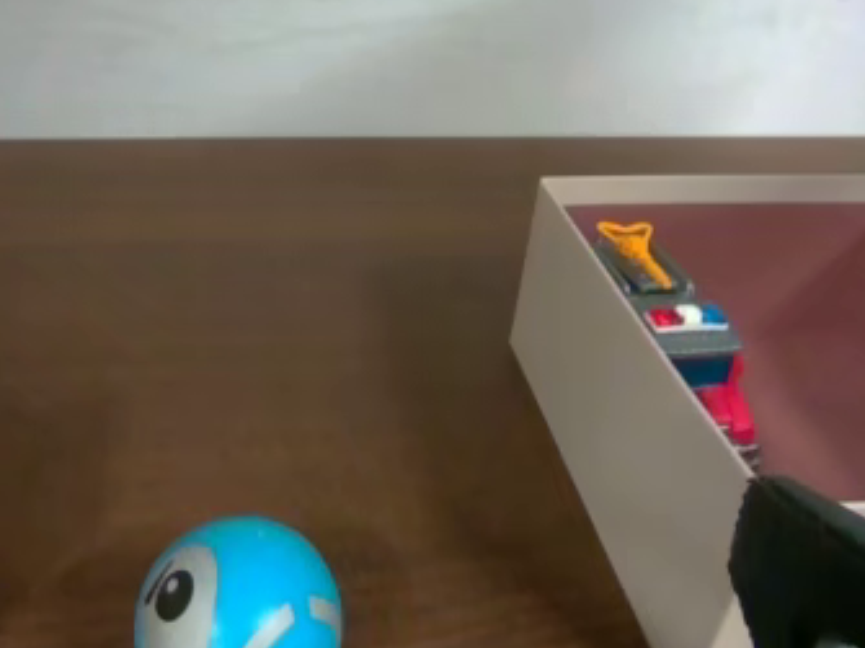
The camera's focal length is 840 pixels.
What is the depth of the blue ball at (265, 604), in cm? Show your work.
Actual size ≈ 5.5 cm
Edge pixels: (138, 604), (339, 604)
Size in pixels = 339 - 138 = 201 px
Depth = focal length × actual size / size in pixels = 840 × 5.5 / 201 = 23.0 cm
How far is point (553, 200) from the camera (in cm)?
35.5
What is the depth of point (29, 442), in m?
0.341
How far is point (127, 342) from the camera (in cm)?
40.2
